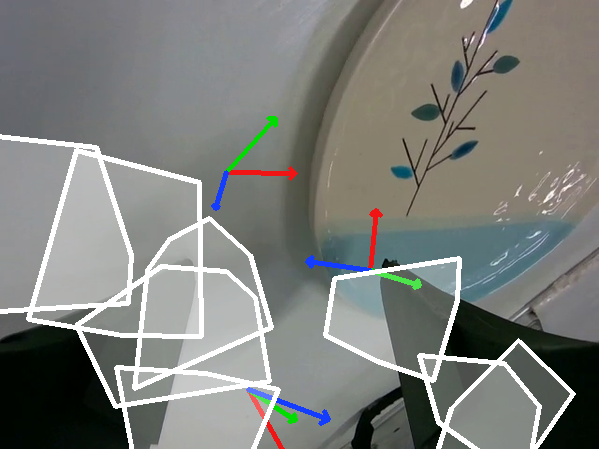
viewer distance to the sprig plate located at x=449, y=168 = 17.2 cm
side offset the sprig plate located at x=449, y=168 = right: 7.6 cm
